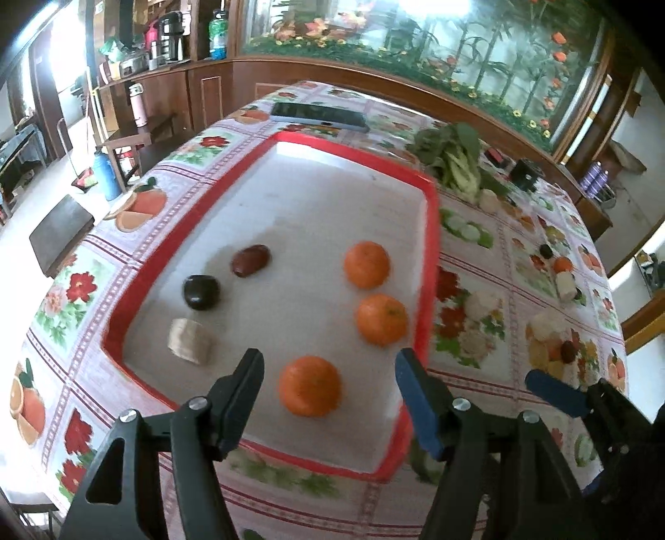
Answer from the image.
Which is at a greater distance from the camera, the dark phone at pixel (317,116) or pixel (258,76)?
Pixel (258,76).

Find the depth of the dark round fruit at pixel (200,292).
Approx. 6.1 inches.

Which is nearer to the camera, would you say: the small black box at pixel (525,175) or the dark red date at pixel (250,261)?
The dark red date.

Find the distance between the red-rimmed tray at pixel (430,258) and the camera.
Approx. 7.9 inches.

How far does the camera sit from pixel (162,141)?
Approx. 32.4 inches.

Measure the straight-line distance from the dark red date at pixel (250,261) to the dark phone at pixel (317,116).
Approx. 12.1 inches.

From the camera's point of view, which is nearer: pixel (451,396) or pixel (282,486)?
Pixel (451,396).

